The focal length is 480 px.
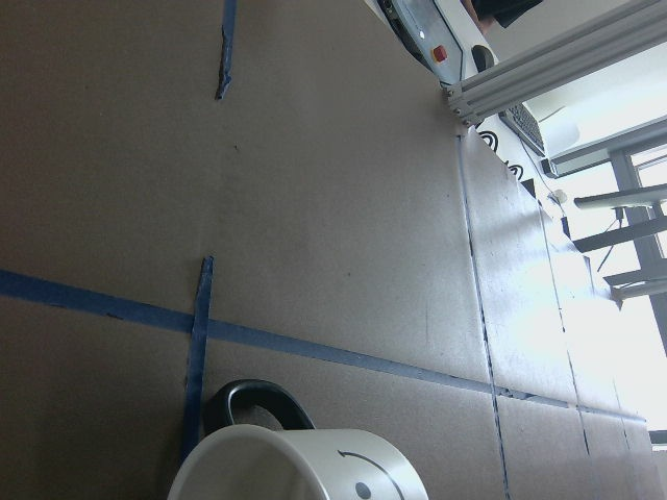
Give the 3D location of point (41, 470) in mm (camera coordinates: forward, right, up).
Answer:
(181, -110, -82)

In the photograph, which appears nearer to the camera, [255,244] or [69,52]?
[69,52]

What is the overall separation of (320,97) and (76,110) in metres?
0.220

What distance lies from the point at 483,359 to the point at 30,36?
495 millimetres

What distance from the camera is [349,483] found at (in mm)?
184

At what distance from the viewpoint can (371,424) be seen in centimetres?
34.9

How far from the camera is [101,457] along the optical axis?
0.199m

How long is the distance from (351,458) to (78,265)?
144mm

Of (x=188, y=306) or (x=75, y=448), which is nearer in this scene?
(x=75, y=448)

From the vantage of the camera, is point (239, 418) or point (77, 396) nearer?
point (77, 396)

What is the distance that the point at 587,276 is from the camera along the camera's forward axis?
1.174 m

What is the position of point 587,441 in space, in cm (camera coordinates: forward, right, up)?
(79.5, 41.9, -31.2)

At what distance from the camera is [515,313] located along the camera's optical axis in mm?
671

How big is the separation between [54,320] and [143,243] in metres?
0.056

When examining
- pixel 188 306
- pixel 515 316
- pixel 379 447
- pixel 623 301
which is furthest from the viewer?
pixel 623 301

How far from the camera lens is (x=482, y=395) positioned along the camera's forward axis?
1.690 feet

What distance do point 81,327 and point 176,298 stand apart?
0.050m

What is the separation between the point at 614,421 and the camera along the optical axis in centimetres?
100.3

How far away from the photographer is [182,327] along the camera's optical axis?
0.245 meters

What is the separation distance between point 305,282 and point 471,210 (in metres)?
0.371

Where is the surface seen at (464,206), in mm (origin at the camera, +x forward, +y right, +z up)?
(618, 167, 58)

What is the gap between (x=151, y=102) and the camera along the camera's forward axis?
266 mm

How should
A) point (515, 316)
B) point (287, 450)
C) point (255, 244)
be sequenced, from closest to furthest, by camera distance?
point (287, 450) < point (255, 244) < point (515, 316)
